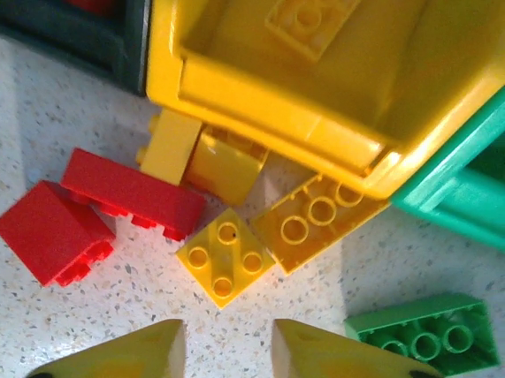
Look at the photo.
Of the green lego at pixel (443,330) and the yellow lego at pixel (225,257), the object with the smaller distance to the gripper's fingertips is the yellow lego.
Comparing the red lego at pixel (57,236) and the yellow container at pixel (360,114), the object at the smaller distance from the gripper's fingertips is the red lego.
